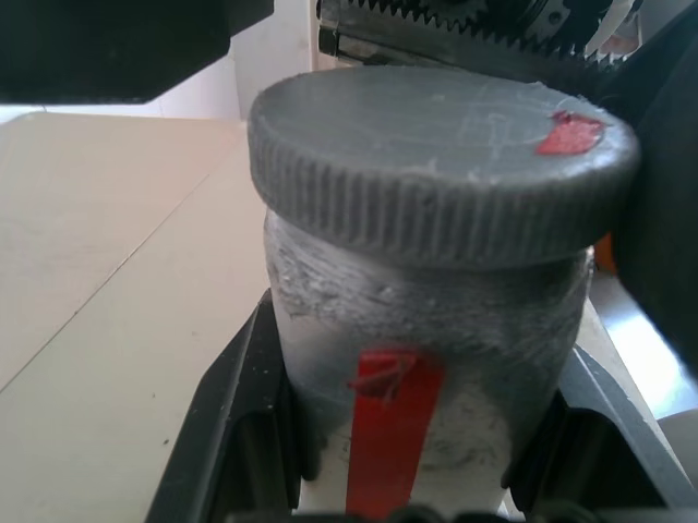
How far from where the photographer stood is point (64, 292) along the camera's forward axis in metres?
0.322

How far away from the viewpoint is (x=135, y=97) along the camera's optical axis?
0.074 m

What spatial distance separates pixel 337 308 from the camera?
54mm

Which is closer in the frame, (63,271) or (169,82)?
(169,82)

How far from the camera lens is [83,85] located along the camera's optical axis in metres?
0.064

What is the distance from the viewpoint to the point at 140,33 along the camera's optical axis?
0.227 feet

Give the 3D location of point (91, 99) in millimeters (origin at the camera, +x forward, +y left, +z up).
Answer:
(67, 41, 26)

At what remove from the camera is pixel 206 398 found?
61mm

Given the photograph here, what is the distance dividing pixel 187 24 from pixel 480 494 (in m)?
0.096

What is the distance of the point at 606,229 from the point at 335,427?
45 millimetres

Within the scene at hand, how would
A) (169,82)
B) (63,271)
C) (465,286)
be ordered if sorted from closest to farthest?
(465,286), (169,82), (63,271)

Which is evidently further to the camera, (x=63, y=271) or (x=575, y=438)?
(x=63, y=271)

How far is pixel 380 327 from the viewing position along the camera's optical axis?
5.4 centimetres

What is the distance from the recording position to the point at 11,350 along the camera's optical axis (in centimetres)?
27.3

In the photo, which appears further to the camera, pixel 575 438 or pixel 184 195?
pixel 184 195

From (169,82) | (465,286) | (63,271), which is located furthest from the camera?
(63,271)

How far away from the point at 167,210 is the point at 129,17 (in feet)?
1.298

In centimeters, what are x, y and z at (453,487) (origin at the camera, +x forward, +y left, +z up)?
(6.4, -1.5, -3.4)

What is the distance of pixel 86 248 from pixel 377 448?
393 mm

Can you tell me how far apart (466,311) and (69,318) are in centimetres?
32.8

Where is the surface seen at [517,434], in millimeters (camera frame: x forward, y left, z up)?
(61, -24, -25)

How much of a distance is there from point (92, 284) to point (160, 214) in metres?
0.118

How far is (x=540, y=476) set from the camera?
6.6cm
